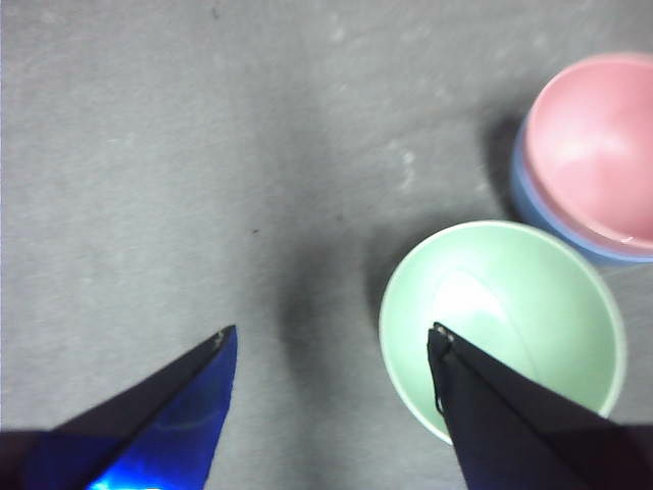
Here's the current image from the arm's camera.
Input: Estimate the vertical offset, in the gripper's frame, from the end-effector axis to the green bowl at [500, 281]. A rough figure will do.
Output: down: 8 cm
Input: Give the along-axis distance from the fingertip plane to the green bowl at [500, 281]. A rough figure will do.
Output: 21 cm
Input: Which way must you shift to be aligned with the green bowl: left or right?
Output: right
